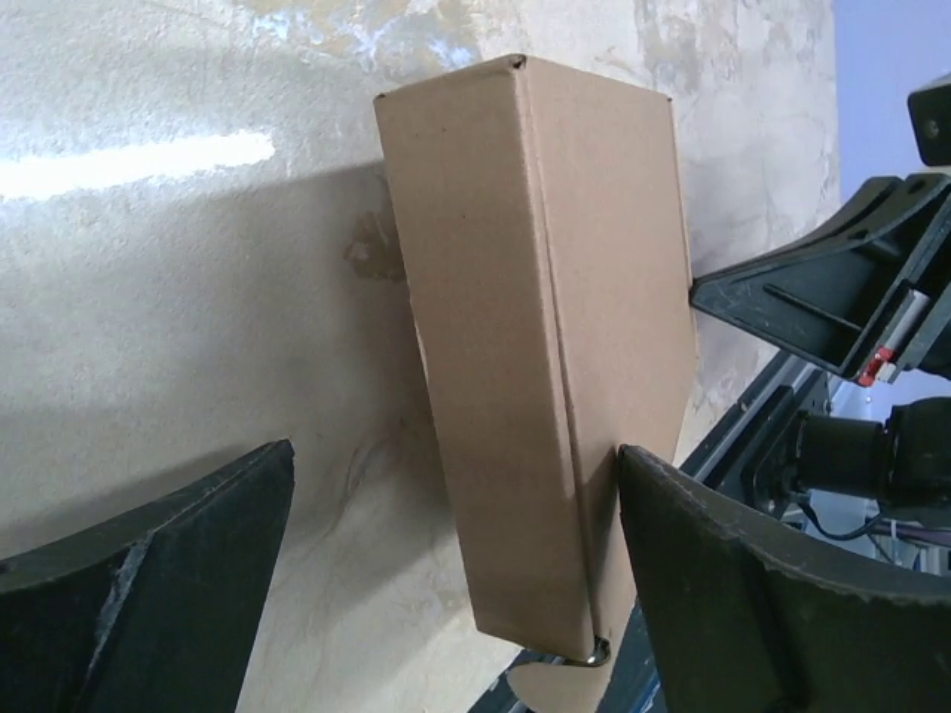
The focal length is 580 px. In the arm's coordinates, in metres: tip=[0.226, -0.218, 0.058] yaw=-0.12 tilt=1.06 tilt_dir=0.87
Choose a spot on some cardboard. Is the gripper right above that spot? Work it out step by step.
Cardboard: at (532, 167)
Going straight down, the gripper lands at: (452, 456)
Offset right in the image ≈ -0.018 m, ignoring height (the point only appears right of the landing spot because of the viewpoint)
Offset up in the image ≈ 0.060 m
Image right, in the arm's axes = (cos(yaw), sin(yaw)) = (cos(-0.12), sin(-0.12)) = (0.993, -0.120)
Image up, in the arm's axes = (-sin(yaw), cos(yaw)) = (0.120, 0.993)
Move = offset right * image right + offset up * image up = -0.018 * (0.993, -0.120) + 0.060 * (0.120, 0.993) = (-0.011, 0.062) m
Target = tip + move = (0.226, -0.218) + (-0.011, 0.062) = (0.215, -0.156) m
Length of the move = sqrt((-0.011)^2 + 0.062^2) = 0.063 m
Lined up (within 0.02 m)? 0.063 >= 0.02, so no
